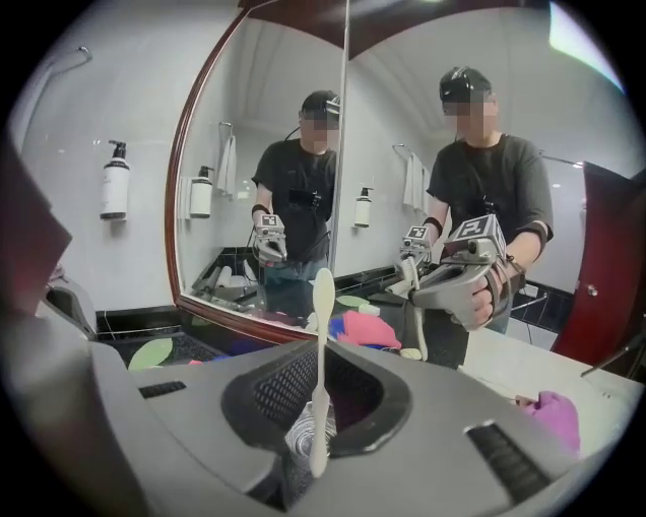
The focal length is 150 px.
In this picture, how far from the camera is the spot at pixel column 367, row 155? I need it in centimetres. 61.5 centimetres
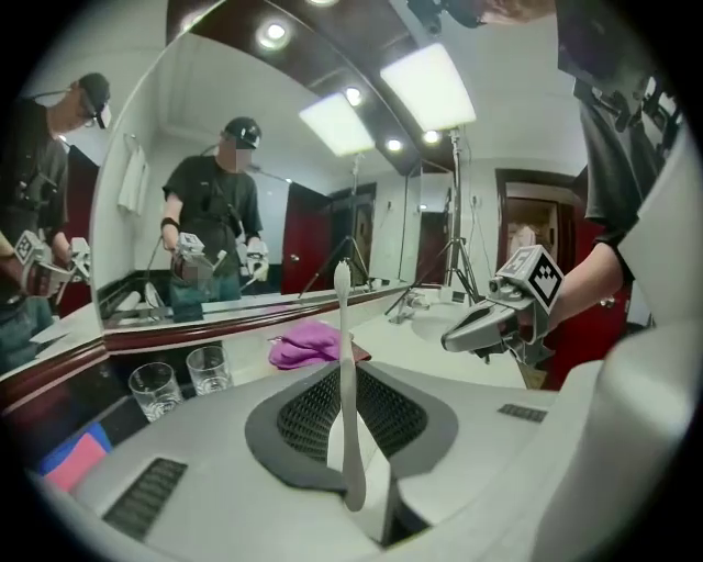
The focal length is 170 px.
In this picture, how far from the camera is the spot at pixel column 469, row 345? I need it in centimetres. 17.7 centimetres
